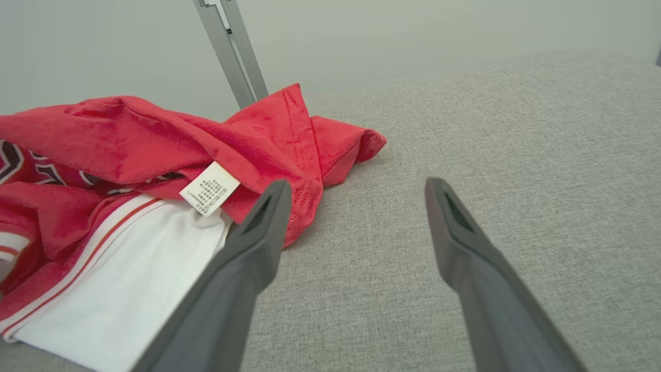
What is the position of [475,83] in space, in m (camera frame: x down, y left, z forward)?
(-0.117, -0.165, 0.368)

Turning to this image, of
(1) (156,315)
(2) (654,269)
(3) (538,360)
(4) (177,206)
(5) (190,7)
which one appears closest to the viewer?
(3) (538,360)

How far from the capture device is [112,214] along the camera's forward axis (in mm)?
252

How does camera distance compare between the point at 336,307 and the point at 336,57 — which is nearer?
the point at 336,307

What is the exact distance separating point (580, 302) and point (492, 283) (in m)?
0.14

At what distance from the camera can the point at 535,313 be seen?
0.211ft

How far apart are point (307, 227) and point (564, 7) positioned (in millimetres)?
767

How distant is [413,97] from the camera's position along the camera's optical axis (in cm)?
36.8

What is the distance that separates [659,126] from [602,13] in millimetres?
610

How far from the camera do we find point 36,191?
0.22 m

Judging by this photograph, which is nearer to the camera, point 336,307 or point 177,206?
point 336,307

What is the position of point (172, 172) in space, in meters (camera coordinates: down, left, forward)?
(-0.010, 0.115, 0.248)

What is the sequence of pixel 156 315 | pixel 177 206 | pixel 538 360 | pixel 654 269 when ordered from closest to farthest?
pixel 538 360, pixel 654 269, pixel 156 315, pixel 177 206

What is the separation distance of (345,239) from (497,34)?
26.75 inches

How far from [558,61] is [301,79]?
0.50 metres

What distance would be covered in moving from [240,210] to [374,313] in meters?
0.11

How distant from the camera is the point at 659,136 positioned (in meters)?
0.24

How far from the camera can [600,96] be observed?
0.29m

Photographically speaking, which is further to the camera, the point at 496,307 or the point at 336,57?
the point at 336,57

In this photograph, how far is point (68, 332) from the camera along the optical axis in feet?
0.71

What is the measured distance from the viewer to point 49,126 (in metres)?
0.22

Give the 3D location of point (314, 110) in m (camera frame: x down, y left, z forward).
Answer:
(-0.088, 0.019, 0.392)

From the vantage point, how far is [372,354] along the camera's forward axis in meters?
0.17
